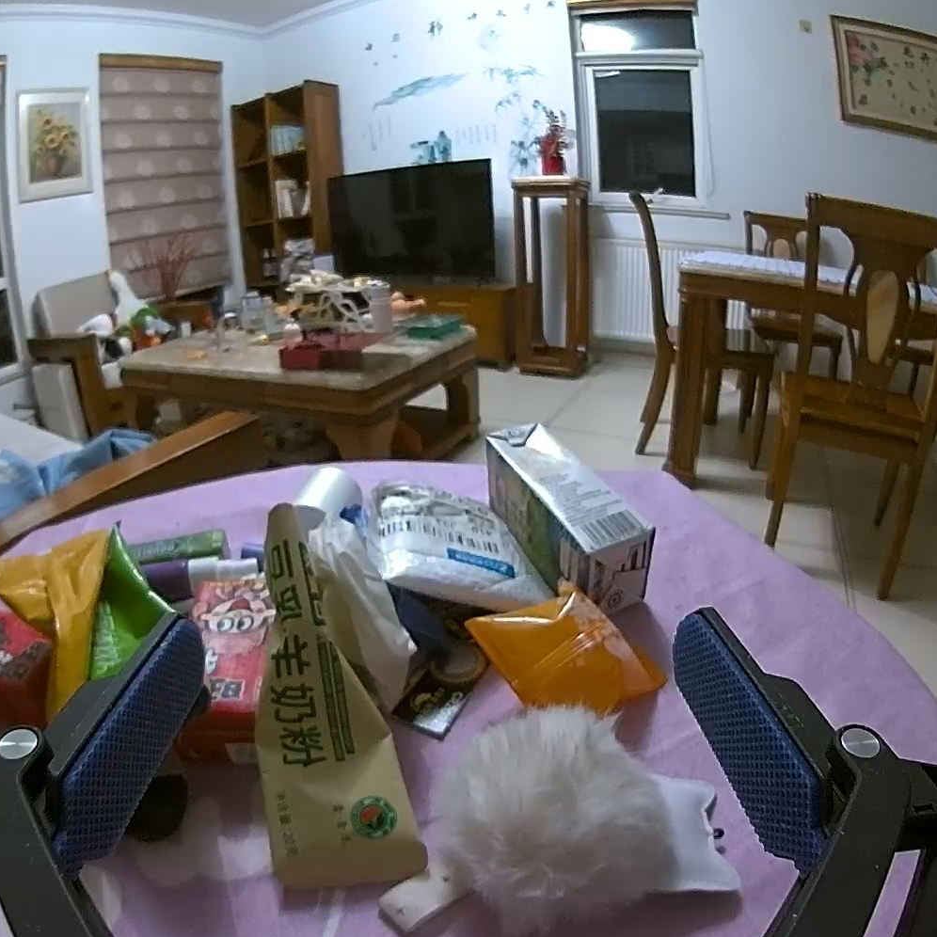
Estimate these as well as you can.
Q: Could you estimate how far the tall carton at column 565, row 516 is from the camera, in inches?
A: Somewhere near 10.5 inches.
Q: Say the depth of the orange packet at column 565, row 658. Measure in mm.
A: Depth: 209 millimetres.
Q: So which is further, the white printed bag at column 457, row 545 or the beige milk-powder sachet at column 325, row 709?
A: Probably the white printed bag.
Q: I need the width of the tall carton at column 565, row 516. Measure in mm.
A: Approximately 55 millimetres.
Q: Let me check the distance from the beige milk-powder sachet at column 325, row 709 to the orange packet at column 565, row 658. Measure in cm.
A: It's about 9.1 centimetres.
